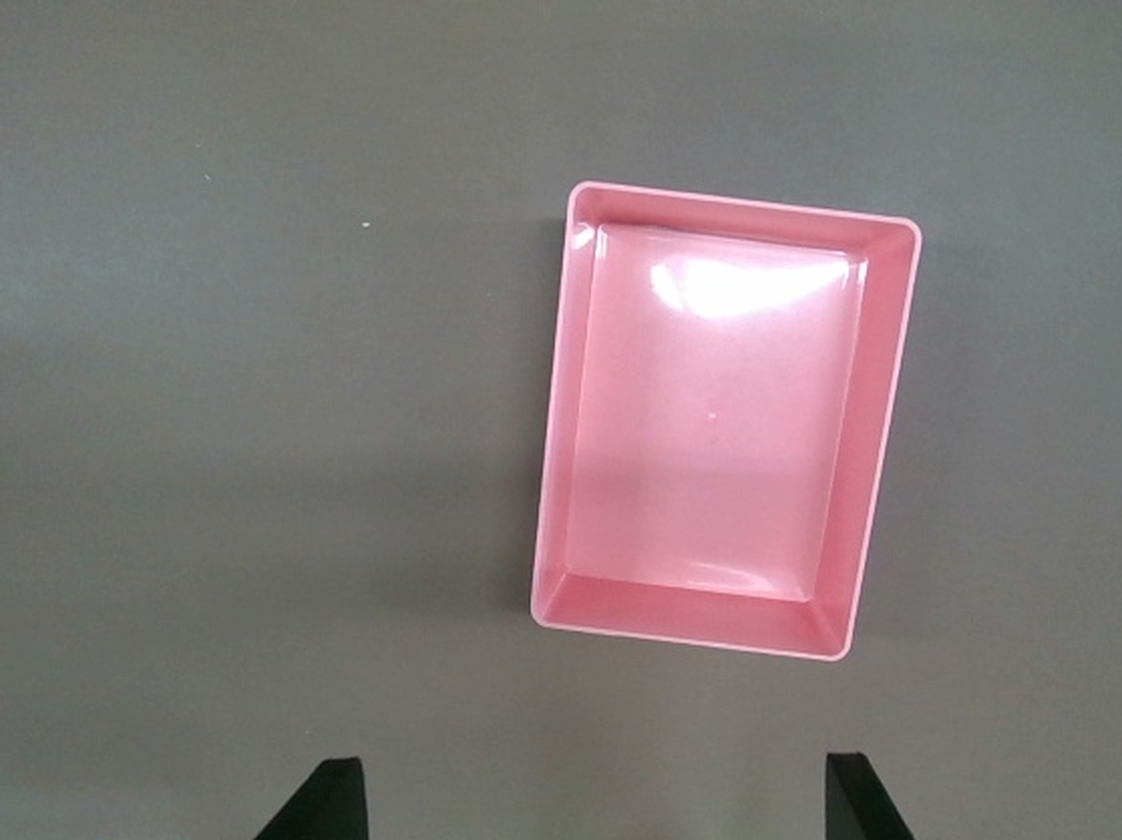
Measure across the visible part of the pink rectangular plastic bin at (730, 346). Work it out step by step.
Physical span ~ 32.3 cm
Opposite edges: (694, 642), (747, 201)
Span in pixels = sqrt((747 - 694)**2 + (642 - 201)**2) = 444 px
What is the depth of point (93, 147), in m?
0.623
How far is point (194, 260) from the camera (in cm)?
63.8
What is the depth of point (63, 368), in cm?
65.9
